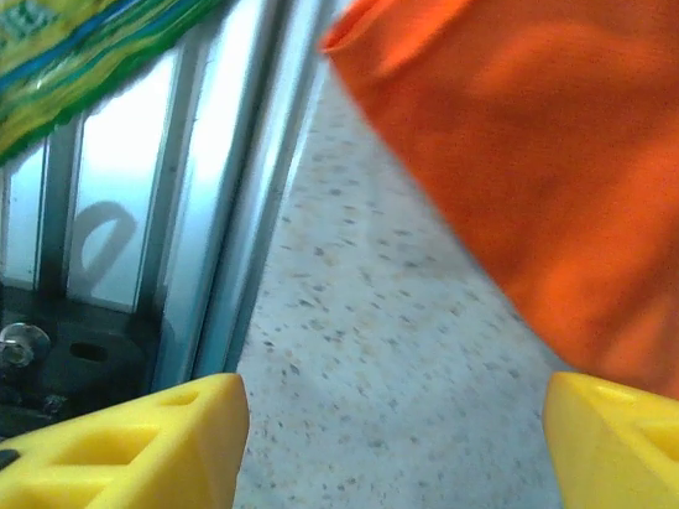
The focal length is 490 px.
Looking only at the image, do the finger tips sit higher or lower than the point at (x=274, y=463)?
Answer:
higher
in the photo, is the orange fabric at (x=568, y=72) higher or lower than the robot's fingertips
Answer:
higher
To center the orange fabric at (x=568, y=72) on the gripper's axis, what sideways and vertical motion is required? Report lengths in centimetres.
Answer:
4.8 centimetres to the right, 4.9 centimetres up
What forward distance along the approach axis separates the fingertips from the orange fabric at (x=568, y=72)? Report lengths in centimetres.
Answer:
6.7 centimetres
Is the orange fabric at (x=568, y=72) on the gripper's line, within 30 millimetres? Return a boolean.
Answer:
false
